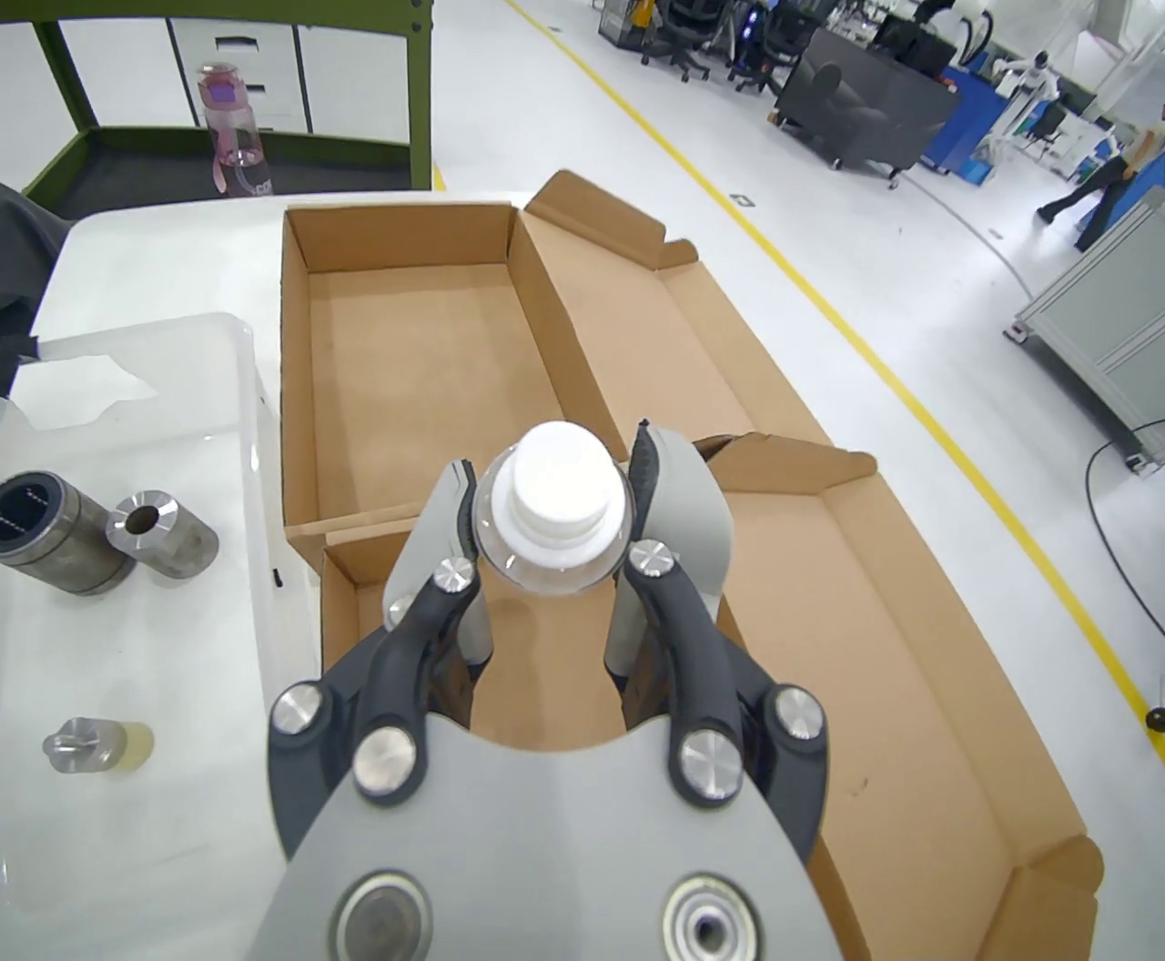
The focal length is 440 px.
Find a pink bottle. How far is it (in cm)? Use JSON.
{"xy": [238, 136], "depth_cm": 67.2}
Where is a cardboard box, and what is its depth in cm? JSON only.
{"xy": [845, 656], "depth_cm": 29.3}
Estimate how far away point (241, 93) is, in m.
0.632
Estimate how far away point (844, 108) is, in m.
2.613
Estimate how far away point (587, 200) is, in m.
0.457
